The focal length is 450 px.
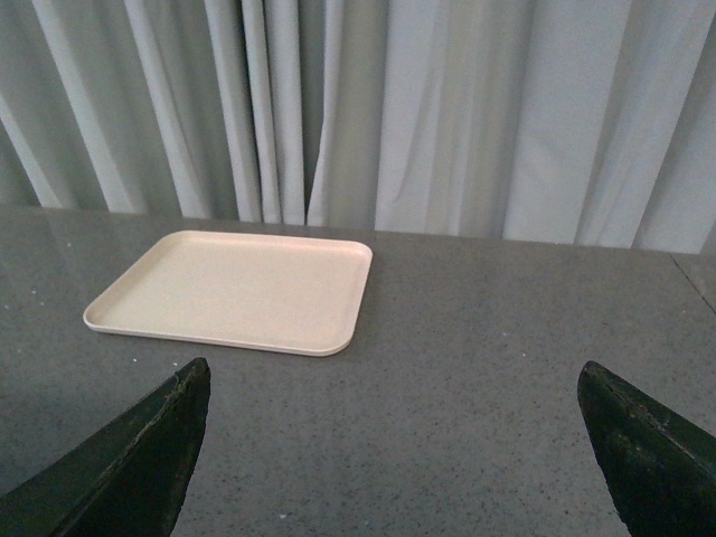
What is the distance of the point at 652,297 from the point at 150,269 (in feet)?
2.103

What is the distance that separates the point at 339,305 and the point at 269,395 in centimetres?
15.0

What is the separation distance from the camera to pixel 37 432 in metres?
0.376

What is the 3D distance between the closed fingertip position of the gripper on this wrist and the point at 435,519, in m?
0.265

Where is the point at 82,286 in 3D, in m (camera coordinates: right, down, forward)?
(-0.350, 0.017, 0.560)

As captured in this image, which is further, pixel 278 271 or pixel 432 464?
pixel 278 271

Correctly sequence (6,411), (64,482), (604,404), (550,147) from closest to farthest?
1. (64,482)
2. (604,404)
3. (6,411)
4. (550,147)

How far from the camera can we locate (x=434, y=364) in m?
0.444

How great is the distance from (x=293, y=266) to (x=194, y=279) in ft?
0.422

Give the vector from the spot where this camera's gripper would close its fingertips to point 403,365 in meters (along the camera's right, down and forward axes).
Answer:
(0.037, 0.068, 0.342)

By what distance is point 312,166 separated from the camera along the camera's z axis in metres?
0.661

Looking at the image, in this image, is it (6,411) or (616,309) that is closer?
(6,411)

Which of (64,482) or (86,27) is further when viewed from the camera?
(86,27)

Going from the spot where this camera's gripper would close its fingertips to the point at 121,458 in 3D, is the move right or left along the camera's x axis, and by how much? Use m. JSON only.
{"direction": "left", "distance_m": 0.044}

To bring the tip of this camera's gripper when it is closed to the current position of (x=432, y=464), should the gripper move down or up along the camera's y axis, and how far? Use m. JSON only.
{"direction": "down", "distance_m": 0.128}

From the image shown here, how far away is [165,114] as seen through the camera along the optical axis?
620 mm

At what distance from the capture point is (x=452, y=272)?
1.939ft

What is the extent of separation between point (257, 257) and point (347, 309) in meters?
0.174

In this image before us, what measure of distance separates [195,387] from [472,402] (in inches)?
13.92

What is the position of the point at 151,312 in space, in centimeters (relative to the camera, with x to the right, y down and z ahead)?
(-24.0, 4.5, 51.4)

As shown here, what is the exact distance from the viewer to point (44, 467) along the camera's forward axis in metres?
0.349

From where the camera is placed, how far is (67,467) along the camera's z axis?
0.066 m

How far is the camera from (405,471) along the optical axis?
0.345m

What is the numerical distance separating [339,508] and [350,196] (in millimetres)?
460

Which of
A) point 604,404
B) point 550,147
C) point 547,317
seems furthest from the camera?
point 550,147

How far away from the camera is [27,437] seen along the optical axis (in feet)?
1.221

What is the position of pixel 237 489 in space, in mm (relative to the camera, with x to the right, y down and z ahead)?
(-91, 162, 332)
